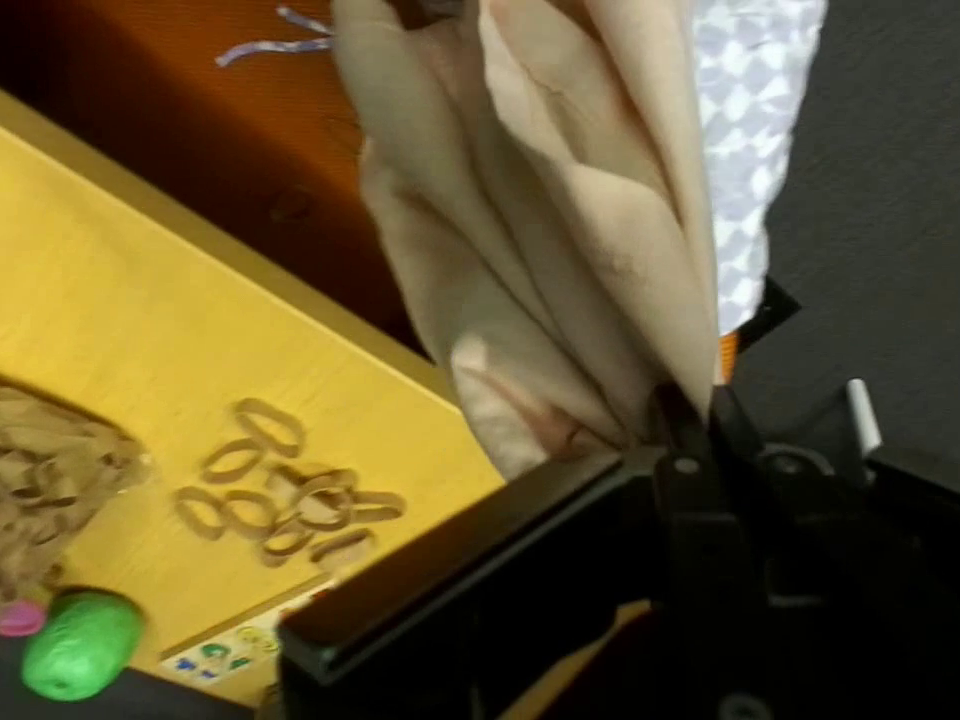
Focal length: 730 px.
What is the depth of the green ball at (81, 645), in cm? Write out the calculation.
Actual size ≈ 7.2 cm
Opposite edges: (46, 623), (121, 671)
Size in pixels = √((121 - 46)² + (671 - 623)²) = 89 px
Distance from the camera = focal length · actual size / size in pixels = 730 · 7.2 / 89 = 59.1 cm
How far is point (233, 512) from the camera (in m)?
0.565
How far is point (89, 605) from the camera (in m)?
0.593
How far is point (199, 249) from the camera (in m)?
0.427
